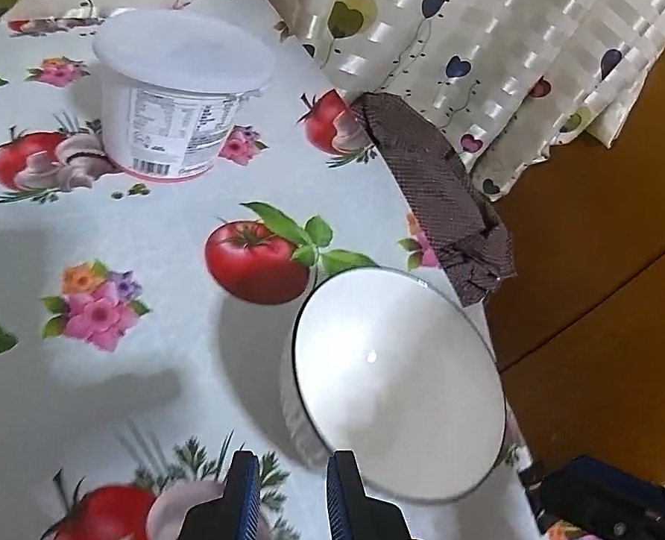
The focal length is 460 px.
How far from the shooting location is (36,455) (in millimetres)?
159

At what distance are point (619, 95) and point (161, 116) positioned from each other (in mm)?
807

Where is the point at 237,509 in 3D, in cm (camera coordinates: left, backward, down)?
(2.0, -8.6, 5.0)

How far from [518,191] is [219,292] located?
32.38 inches

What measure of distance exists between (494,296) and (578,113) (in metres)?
0.462

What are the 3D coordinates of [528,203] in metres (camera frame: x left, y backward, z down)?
(-0.412, -0.899, -0.152)

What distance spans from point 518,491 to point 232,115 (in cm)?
31.0

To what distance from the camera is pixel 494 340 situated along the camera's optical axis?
102.7cm

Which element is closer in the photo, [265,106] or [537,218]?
[265,106]

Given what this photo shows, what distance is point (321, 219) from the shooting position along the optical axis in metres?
0.336

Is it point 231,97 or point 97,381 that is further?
point 231,97

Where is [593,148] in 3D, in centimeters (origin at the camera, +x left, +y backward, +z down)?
(-50.7, -77.2, -25.6)

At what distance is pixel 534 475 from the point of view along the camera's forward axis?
283mm

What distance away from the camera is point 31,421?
0.167m

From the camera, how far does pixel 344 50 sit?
1.886 ft

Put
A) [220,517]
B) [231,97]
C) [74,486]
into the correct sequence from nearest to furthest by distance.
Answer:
[220,517] → [74,486] → [231,97]

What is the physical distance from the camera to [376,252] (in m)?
0.335

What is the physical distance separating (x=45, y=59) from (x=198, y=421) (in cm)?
35.9

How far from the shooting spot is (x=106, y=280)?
23.0cm

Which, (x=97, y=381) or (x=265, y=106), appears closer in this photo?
(x=97, y=381)

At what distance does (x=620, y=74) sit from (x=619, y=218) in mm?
275

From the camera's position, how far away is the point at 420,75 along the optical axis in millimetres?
727

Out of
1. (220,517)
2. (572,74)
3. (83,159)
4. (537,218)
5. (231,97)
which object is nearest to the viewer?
(220,517)
